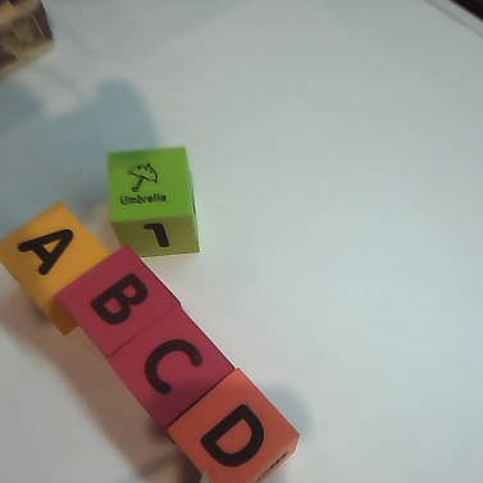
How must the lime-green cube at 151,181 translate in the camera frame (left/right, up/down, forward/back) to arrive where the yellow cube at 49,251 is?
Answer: 2.2 in left / 1.8 in down / 0.9 in back.
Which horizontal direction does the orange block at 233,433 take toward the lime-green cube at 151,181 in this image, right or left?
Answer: Left.
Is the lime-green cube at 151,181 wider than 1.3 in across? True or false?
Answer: True.
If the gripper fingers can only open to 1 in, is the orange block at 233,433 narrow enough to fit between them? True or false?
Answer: False.
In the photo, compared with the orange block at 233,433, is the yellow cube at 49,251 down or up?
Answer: Up.
